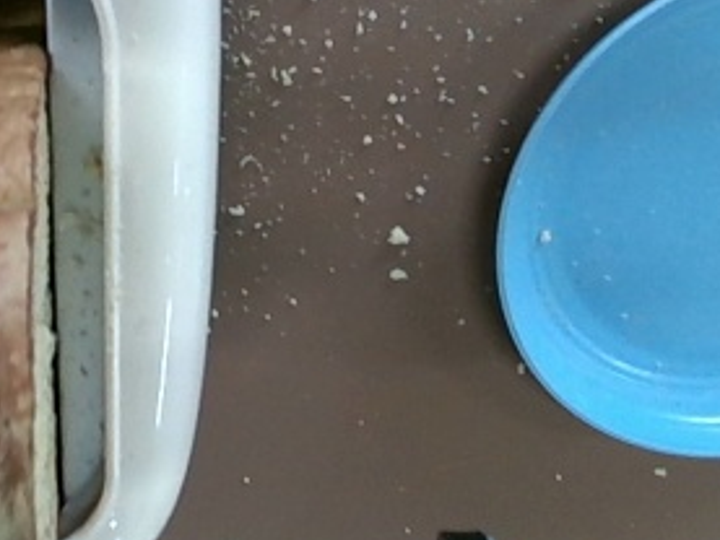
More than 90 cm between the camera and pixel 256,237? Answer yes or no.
No
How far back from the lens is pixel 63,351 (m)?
0.21 m
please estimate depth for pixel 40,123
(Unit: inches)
7 in
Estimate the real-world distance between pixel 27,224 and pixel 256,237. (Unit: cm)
24 cm
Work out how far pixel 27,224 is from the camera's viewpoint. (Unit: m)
0.14 m
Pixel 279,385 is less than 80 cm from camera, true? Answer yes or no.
Yes
